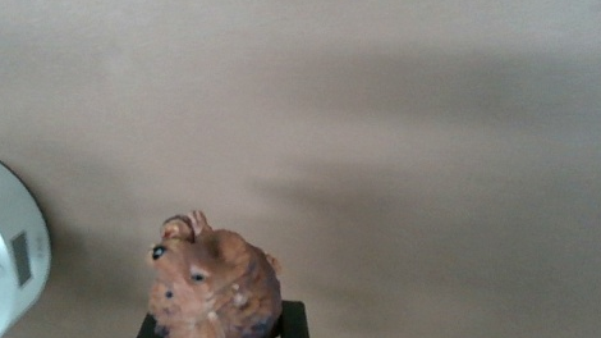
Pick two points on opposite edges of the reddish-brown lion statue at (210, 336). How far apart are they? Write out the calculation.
Real span ~ 3.0 cm
Endpoints: (161, 336), (274, 336)
Apparent span = 274 - 161 = 113 px
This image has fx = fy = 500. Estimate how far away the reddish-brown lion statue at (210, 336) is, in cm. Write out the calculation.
Distance = focal length * real span / apparent span = 500 * 3.0 / 113 = 13.3 cm
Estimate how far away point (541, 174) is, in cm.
24.2
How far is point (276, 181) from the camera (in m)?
0.254
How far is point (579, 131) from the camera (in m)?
0.235
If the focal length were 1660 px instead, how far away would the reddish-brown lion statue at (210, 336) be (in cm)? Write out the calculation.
Distance = focal length * real span / apparent span = 1660 * 3.0 / 113 = 44.1 cm
